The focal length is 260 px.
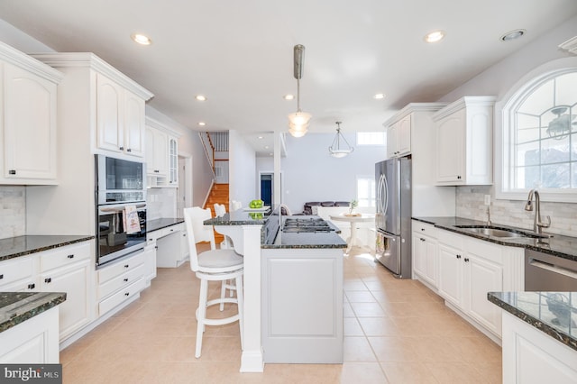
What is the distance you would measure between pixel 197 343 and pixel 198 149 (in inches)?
211

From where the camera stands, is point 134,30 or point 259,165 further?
point 259,165

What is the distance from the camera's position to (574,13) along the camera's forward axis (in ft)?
6.78

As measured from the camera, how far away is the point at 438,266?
3.00 meters

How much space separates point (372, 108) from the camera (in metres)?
4.42

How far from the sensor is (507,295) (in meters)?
0.93

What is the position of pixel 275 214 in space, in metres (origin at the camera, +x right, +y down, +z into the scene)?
(-0.15, 0.27, 3.06)

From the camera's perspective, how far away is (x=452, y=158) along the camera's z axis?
127 inches

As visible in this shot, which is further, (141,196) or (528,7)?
(141,196)

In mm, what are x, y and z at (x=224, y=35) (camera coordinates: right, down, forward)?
(-574, -1413, 2332)

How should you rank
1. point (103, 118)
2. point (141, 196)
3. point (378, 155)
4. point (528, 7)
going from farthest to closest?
point (378, 155), point (141, 196), point (103, 118), point (528, 7)

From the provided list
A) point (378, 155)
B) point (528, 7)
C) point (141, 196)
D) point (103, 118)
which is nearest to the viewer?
point (528, 7)

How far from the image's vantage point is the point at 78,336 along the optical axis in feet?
7.50

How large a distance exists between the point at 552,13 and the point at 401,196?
7.63ft

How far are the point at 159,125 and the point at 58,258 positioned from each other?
2.43 m

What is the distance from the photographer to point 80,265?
2195mm

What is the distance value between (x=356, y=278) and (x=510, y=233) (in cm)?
192

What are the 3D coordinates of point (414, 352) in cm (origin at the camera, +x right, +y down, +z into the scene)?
(101, 129, 207)

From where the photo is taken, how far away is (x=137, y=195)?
2.88 m

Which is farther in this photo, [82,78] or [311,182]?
[311,182]

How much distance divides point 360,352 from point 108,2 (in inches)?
130

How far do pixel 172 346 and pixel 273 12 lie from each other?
2.84 metres

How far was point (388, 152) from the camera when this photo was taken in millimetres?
4621
